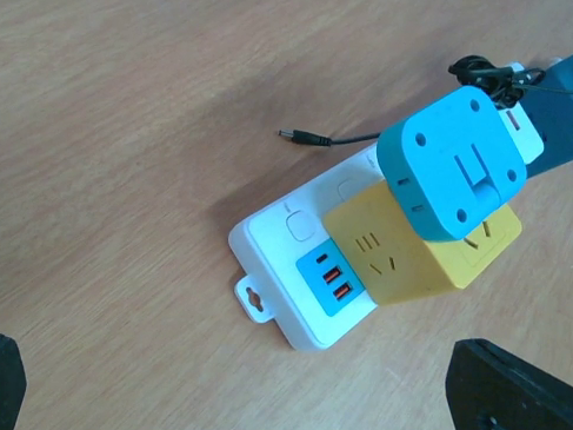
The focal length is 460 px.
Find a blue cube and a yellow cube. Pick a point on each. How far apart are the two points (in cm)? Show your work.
Blue cube: at (454, 161), depth ≈ 19.4 cm
Yellow cube: at (413, 252), depth ≈ 20.8 cm
Gap across the image ≈ 4.2 cm
Depth gap = 20.8 - 19.4 = 1.4 cm
Total distance = √(gap across the image² + depth gap²) = √(4.2² + 1.4²) = 4.4 cm
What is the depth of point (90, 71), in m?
0.27
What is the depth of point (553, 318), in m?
0.33
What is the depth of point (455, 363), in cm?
9.1
